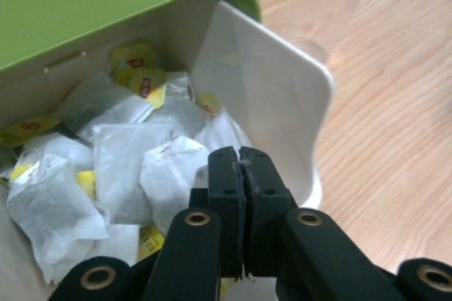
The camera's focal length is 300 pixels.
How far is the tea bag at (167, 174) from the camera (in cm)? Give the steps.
Actual size ~ 4.2 cm
Edges: (152, 210), (184, 137)
Apparent size = sqrt((184 - 152)**2 + (210 - 137)**2) = 80 px
Distance from the camera = focal length * actual size / apparent size = 300 * 4.2 / 80 = 15.8 cm
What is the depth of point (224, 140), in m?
0.15
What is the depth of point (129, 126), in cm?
14.8
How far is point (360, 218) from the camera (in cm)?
20.5
